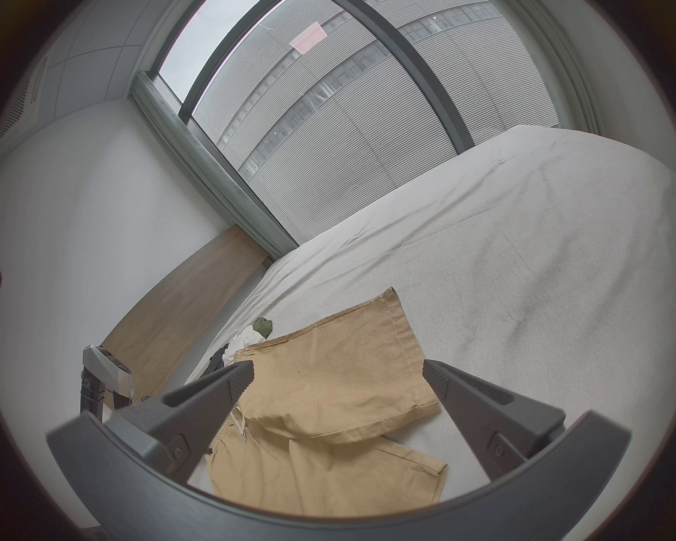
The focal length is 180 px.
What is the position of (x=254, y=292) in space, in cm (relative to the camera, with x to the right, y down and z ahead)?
(-55.7, 14.0, 115.8)

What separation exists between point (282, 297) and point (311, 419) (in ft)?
1.852

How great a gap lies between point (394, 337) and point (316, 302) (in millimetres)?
290

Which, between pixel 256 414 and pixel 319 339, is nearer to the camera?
pixel 256 414

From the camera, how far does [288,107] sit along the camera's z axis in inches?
36.98

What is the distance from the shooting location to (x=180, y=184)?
113.0 centimetres

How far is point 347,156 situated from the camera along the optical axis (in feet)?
3.508

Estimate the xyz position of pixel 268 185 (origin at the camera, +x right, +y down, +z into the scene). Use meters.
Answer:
(-0.548, -0.678, 1.311)

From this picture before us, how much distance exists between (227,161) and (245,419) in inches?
67.90

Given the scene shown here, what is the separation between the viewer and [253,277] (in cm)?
143.4

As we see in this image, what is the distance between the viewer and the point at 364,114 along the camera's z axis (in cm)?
89.1

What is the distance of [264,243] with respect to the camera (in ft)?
4.737

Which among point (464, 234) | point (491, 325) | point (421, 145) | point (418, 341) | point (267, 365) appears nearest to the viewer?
point (491, 325)

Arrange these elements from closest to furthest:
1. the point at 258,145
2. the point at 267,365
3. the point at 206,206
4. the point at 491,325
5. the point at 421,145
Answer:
the point at 491,325 → the point at 267,365 → the point at 421,145 → the point at 258,145 → the point at 206,206

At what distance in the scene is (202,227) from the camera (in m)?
1.216

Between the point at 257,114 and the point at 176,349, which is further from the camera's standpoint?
the point at 257,114

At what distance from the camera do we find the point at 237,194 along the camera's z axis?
1196 mm

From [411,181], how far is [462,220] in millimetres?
631

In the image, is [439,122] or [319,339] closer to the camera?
[319,339]

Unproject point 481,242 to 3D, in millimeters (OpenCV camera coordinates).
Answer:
(260, -51, 274)

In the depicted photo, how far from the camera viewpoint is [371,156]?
1036 mm

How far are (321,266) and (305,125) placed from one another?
3.263 feet

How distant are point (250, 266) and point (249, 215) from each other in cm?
39.7
